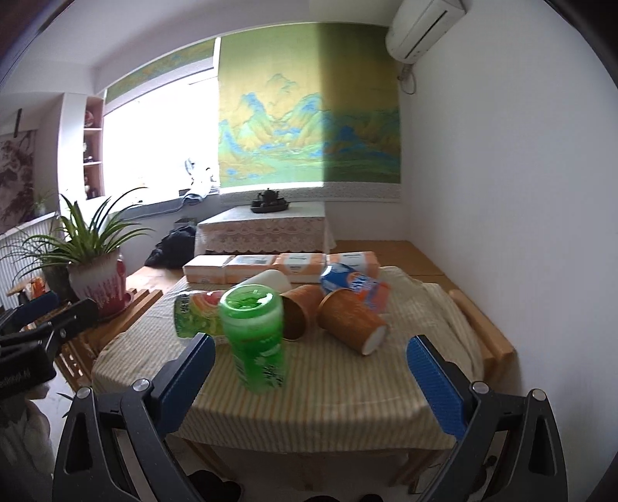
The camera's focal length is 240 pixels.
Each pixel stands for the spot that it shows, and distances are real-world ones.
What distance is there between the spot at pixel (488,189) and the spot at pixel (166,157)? I get 3.07 m.
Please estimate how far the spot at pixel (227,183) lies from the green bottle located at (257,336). ~1.85 m
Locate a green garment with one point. No green garment in view, so I can't say.
